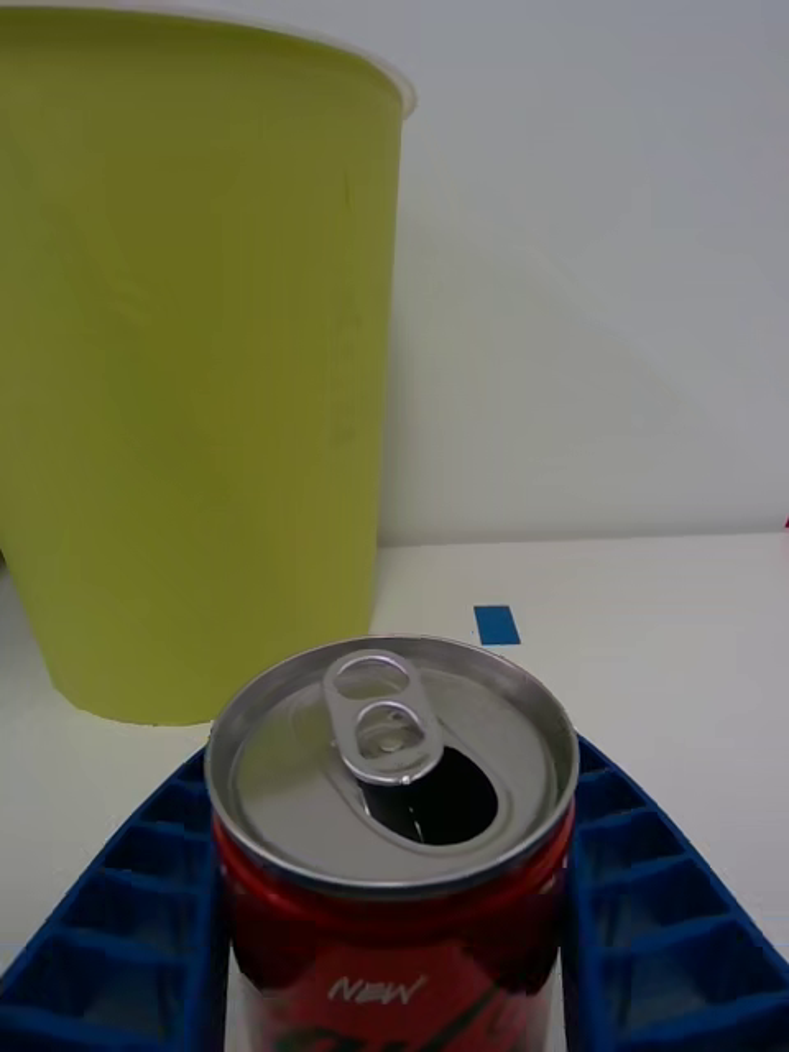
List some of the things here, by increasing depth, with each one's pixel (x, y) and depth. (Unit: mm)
1. yellow-green plastic bin: [198, 216], 181 mm
2. blue tape piece: [495, 625], 324 mm

